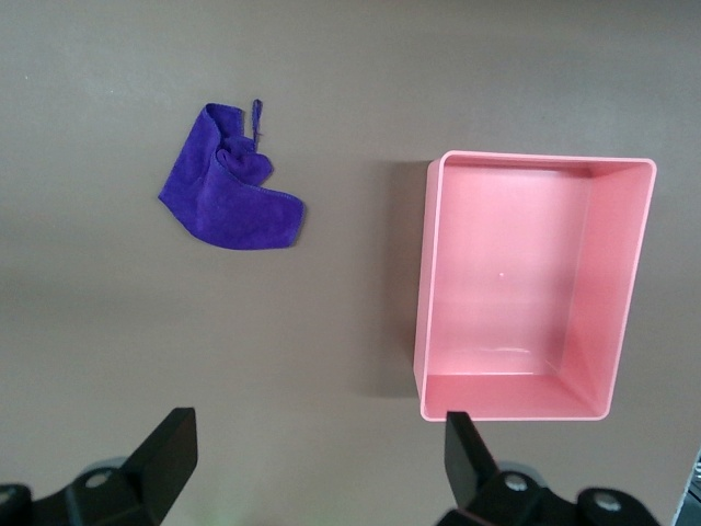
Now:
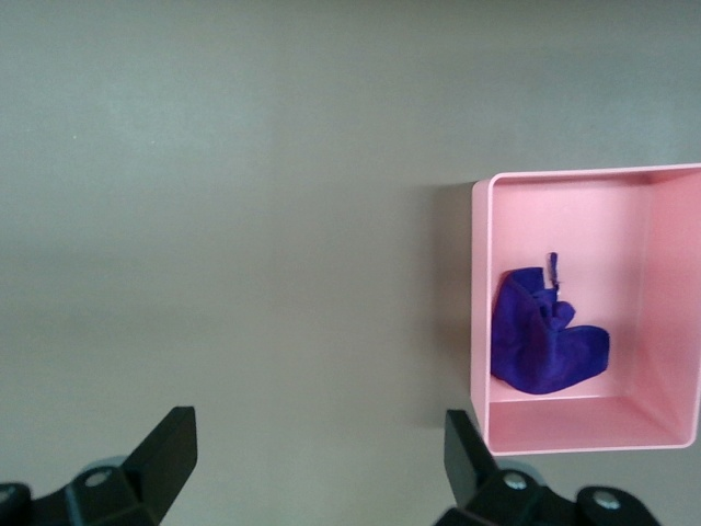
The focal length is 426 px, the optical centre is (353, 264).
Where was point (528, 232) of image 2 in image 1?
[477, 214]
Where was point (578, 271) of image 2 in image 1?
[521, 254]
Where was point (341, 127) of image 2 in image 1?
[304, 95]
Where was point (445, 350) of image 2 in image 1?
[391, 322]
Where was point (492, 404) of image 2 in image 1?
[430, 376]
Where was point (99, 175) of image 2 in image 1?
[51, 120]
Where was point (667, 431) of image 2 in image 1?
[586, 405]
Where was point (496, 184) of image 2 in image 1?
[447, 162]
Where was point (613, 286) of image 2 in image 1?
[552, 271]
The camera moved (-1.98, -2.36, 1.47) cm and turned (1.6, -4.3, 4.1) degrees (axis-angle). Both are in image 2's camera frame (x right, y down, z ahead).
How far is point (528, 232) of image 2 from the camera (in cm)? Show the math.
Match in image 1: (477, 214)
Lens distortion: small
With the camera's turn undone = (477, 214) rotated by (-1.6, 4.3, -4.1) degrees = (508, 215)
Disparity in x = 508 - 528 = -20 px
Pixels from centre = 508 - 353 = 155 px
Depth = (focal length × move right - pixels from centre × move ahead) / disparity = (426 × (-1.98) - 155 × 1.47) / (-20) = (-843.48 - 227.85) / (-20) = -1071.33 / (-20) = 53.6 cm
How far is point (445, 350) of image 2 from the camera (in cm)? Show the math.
Match in image 1: (391, 322)
Lens distortion: small
With the camera's turn undone = (391, 322) rotated by (-1.6, 4.3, -4.1) degrees = (428, 331)
Disparity in y = 331 - 350 = -19 px
Pixels from centre = 331 - 264 = 67 px
Depth = (focal length × move down - pixels from centre × move ahead) / disparity = (426 × (-2.36) - 67 × 1.47) / (-19) = (-1005.36 - 98.49) / (-19) = -1103.85 / (-19) = 58.1 cm
